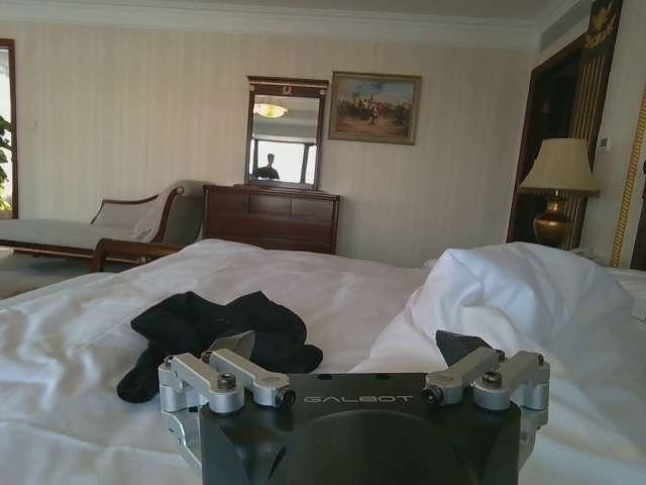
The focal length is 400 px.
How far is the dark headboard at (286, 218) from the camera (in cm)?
331.2
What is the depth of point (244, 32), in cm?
354.3
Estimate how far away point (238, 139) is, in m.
3.676
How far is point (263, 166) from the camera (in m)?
3.659
